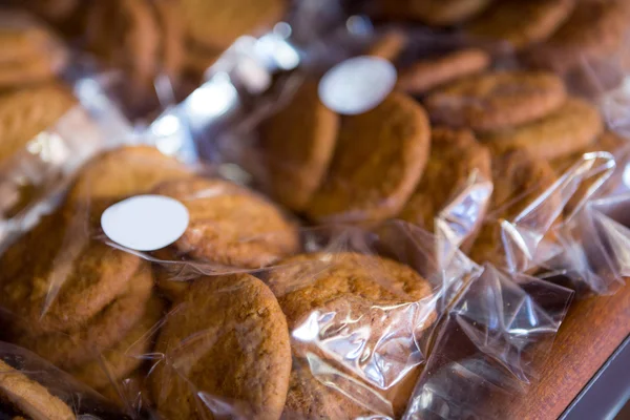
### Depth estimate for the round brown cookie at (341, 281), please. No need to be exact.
12 inches.

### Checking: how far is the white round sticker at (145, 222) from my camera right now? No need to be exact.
12 inches.

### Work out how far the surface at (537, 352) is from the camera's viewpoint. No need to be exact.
12 inches.

